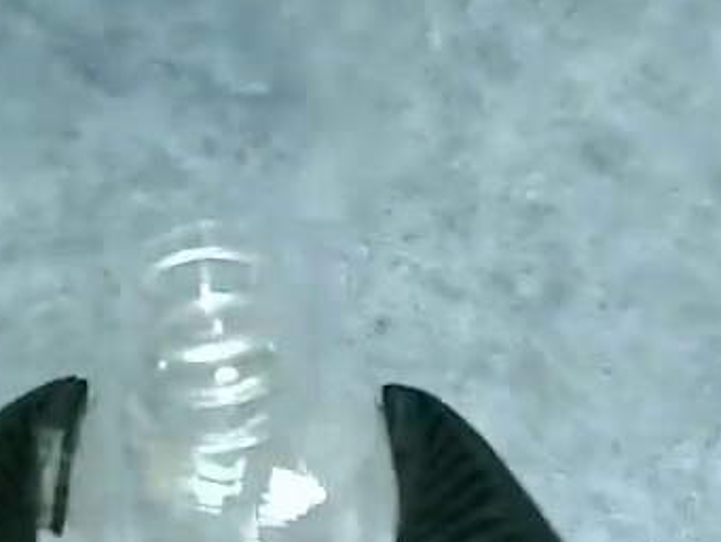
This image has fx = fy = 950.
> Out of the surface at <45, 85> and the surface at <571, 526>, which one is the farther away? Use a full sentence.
As for the surface at <45, 85> and the surface at <571, 526>, the farther away is the surface at <571, 526>.
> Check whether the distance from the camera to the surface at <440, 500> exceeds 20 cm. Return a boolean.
false
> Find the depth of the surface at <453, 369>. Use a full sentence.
The camera is separated from the surface at <453, 369> by 17.6 cm.
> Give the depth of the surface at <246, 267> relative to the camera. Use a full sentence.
From the viewpoint of this photo, the surface at <246, 267> is 16.3 cm away.
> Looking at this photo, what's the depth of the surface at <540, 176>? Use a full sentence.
The surface at <540, 176> lies at roughly 15.8 cm from the camera.
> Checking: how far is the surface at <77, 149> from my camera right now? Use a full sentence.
The camera sees the surface at <77, 149> at a depth of 15.2 cm.
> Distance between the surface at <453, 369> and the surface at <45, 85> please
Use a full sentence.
The straight-line distance between the surface at <453, 369> and the surface at <45, 85> is 8.7 cm.
